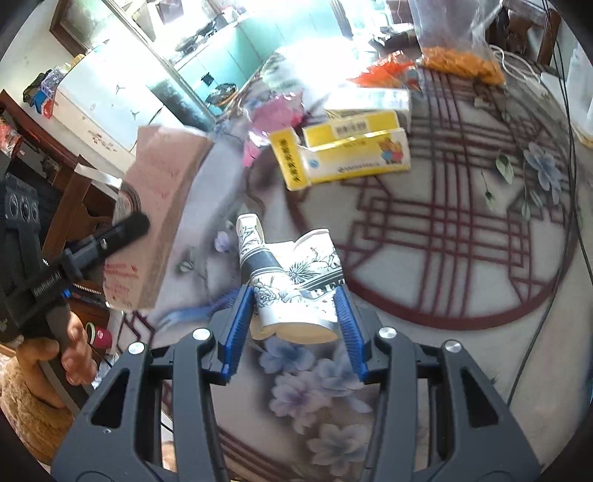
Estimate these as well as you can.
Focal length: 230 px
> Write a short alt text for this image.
A gripper with blue-tipped jaws closes in on patterned paper cups on a cluttered, flower-decorated table.
> Work out how far the surface at (275, 277) is from the camera's viewpoint.
Along the camera's viewing axis, the surface at (275, 277) is 4.4 inches out.
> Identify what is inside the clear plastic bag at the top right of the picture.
It holds a pile of orange pieces that look like some kind of snack or dried food.
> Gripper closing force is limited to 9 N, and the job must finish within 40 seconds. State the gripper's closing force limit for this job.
9 N
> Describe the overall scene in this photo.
A gripper with blue-tipped jaws reaches toward white paper cups with a dark floral pattern on a table with a flower and lattice design. A yellow and white box, plastic packaging and a bag of orange food sit farther back on the table. At the left, a person's hand holds a black handheld device beside a pinkish paper bag or package.
> Compared with the surface at (442, 281), is the surface at (132, 158) farther from the camera?
yes
